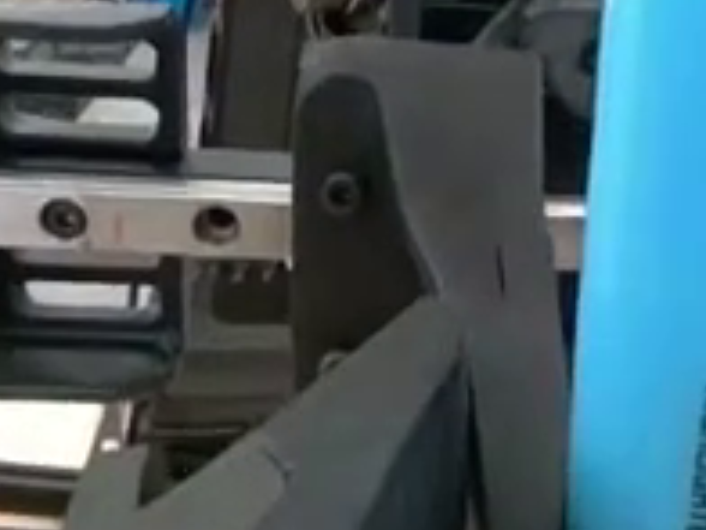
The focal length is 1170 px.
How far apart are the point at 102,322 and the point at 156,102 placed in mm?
34

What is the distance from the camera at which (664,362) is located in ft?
0.271

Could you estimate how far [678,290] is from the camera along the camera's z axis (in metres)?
0.080

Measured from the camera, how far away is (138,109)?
0.168m

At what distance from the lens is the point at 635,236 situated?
0.261 ft

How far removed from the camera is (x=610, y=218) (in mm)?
80

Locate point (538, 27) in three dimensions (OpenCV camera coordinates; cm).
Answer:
(2.8, -3.6, 17.4)

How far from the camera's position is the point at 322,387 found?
0.282 ft

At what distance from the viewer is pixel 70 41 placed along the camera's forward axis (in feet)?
0.522

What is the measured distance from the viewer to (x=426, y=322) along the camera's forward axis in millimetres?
99

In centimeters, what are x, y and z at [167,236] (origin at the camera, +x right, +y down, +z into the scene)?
(-2.4, -0.4, 16.4)

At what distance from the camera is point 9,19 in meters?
0.159

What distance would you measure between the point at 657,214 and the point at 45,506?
0.651 meters

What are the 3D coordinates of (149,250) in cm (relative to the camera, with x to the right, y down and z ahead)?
(-2.7, -0.2, 16.6)

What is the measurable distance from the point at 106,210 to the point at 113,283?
0.013 meters
